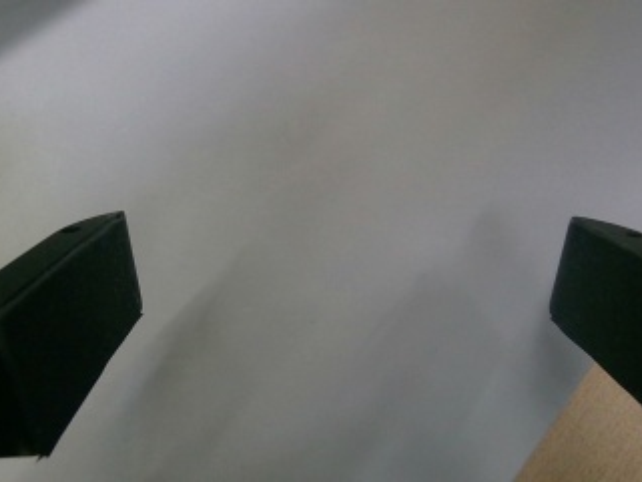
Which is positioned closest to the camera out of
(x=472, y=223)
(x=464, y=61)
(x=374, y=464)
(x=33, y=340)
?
(x=33, y=340)

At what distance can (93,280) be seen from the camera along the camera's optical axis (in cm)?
7.6

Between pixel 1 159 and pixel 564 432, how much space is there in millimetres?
180

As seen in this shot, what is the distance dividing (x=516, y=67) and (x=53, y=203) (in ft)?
0.512

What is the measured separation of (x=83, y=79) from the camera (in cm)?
15.1

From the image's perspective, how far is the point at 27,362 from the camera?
0.196 feet

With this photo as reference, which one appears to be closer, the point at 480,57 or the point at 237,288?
the point at 237,288

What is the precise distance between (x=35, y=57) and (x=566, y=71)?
18.6cm

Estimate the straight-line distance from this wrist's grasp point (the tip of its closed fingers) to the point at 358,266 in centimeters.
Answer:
1.1

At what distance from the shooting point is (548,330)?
0.372ft

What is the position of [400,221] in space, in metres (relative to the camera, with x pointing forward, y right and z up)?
(0.126, 0.023, 0.005)

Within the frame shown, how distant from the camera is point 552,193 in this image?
12.9cm

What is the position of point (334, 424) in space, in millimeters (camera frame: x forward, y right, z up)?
(105, 3, -44)

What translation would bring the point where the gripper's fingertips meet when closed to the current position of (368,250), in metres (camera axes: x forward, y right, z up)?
(0.011, 0.005, -0.001)

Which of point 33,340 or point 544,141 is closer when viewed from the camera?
point 33,340

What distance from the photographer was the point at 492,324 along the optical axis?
0.114 meters

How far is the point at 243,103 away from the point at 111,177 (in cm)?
4.8

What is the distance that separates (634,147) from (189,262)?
0.139 m

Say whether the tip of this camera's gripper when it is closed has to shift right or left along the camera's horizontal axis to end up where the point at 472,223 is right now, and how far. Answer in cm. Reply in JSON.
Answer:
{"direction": "right", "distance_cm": 3.5}

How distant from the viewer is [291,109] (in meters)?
0.143

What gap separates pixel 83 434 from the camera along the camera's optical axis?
10.5 cm

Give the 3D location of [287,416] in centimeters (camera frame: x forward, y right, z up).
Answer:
(10.6, -0.8, -4.3)

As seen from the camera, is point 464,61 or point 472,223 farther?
point 464,61

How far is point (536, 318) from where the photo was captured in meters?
0.115

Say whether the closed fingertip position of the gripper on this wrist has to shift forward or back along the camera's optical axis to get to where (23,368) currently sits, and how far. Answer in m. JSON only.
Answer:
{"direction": "back", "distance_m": 0.053}

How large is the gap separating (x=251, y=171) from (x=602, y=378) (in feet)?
0.361

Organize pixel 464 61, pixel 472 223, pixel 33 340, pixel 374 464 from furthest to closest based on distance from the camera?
pixel 464 61, pixel 472 223, pixel 374 464, pixel 33 340
